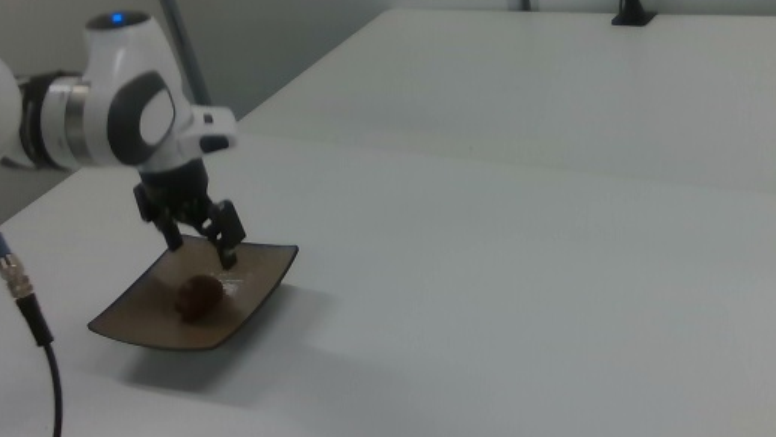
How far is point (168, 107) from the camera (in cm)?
98.0
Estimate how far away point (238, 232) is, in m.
1.131
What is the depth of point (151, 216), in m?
1.180
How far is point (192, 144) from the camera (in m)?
1.052
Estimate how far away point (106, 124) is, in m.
0.908
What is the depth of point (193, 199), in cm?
109.9
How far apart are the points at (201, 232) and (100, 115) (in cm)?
25.4
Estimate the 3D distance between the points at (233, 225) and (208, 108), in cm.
14.6
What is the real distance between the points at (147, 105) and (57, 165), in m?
0.117
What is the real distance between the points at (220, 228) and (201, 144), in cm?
11.1
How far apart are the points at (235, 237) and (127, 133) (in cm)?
24.5
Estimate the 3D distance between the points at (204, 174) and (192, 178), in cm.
2.4
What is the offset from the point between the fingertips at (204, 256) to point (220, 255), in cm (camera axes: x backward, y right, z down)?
4.5, 3.3, -0.4
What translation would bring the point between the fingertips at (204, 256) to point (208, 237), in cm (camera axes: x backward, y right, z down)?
6.0, 2.2, -2.8
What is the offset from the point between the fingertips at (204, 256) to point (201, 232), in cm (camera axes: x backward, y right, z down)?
6.6, 1.4, -3.3
